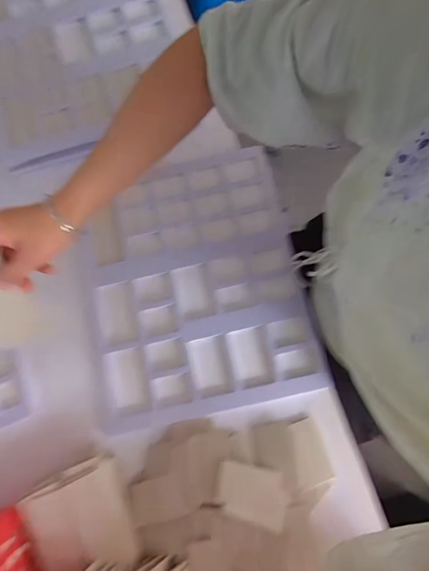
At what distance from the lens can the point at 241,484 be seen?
1.592ft

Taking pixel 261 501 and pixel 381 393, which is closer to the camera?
pixel 381 393

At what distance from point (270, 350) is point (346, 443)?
0.550 ft

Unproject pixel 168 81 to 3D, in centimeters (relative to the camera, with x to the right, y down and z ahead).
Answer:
(-4.4, -19.3, 33.2)

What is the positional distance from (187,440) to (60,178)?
20.24 inches

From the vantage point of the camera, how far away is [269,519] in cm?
47.2

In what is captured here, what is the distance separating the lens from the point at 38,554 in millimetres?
429

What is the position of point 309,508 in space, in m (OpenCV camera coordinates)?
(0.132, 0.311, 0.485)

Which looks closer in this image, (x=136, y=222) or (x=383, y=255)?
(x=383, y=255)

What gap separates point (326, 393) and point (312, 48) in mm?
445

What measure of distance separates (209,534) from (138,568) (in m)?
0.099

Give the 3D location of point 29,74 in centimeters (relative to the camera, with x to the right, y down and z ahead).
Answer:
(-31.9, -36.2, 59.4)

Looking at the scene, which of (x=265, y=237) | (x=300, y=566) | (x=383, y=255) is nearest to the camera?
(x=383, y=255)

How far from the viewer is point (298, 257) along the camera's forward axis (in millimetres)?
552

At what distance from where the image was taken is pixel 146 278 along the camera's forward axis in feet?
1.880

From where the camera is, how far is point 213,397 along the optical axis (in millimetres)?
531

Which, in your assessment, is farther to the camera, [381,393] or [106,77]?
[106,77]

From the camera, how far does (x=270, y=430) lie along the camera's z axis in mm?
522

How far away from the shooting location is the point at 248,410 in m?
0.527

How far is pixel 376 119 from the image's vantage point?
0.264m

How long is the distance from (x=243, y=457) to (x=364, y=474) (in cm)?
16.8

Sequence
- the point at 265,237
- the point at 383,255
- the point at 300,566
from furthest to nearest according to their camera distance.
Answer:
the point at 265,237 > the point at 300,566 > the point at 383,255

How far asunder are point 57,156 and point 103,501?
0.555 m
